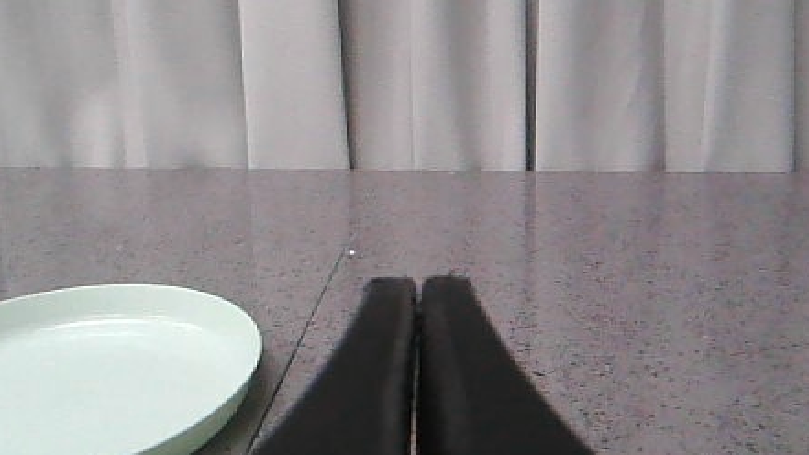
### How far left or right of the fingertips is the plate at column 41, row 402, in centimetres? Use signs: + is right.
-17.2

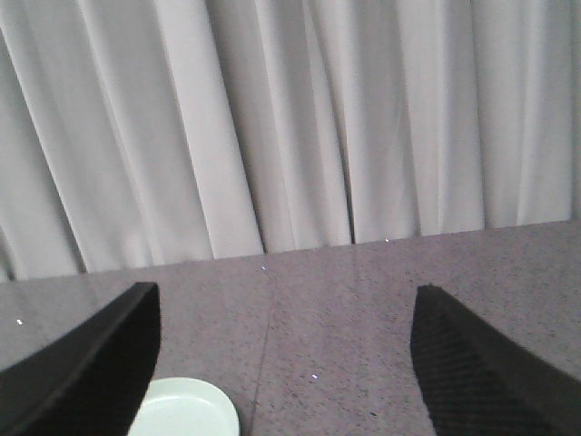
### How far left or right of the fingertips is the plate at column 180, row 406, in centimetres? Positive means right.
-11.7

